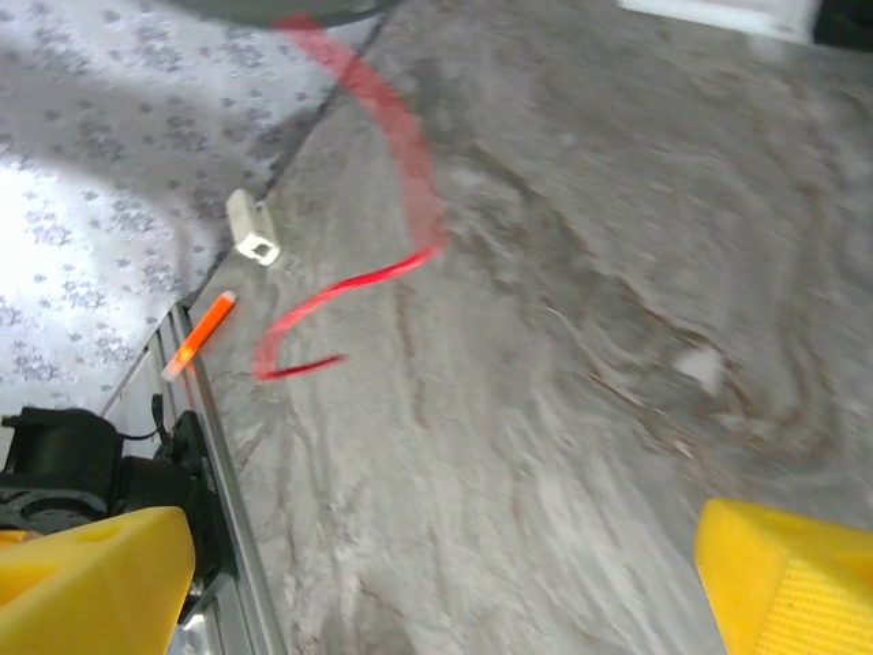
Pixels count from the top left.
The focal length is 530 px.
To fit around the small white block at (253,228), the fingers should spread 5cm.
